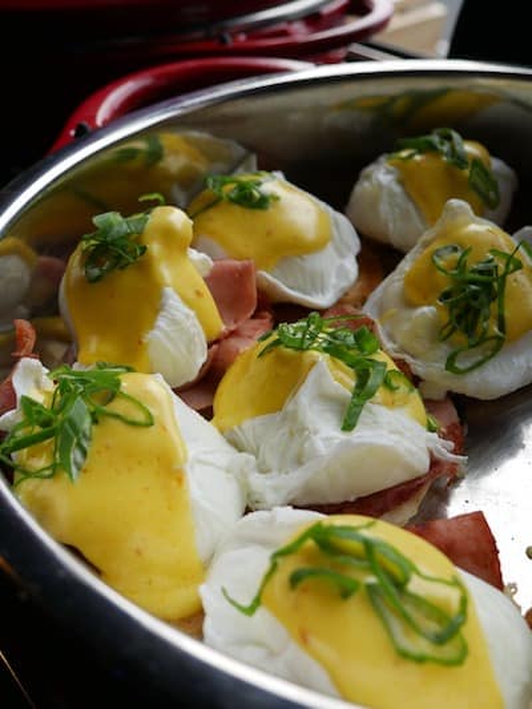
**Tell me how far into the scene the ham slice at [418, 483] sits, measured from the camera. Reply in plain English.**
The depth is 440 mm.

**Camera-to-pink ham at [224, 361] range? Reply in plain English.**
Looks like 486 mm.

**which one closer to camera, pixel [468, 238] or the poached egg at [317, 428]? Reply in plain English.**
That would be the poached egg at [317, 428].

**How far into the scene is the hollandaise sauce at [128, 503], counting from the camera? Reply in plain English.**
Estimated at 395 mm.

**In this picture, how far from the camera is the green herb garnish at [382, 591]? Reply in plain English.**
Maybe 355 mm.

